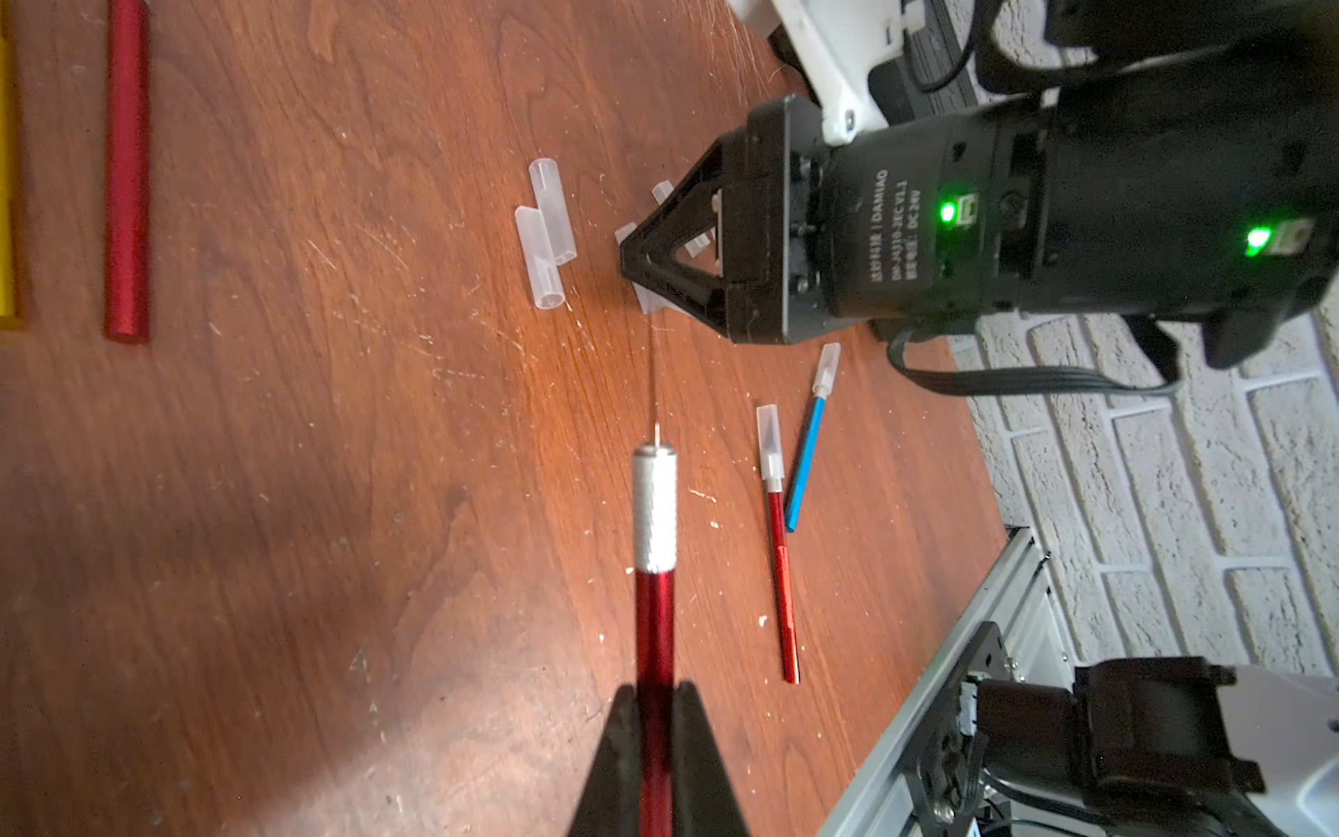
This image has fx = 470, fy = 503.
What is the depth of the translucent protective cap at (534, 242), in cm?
19.2
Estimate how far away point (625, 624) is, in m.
0.198
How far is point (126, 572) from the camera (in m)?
0.114
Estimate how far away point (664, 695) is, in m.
0.083
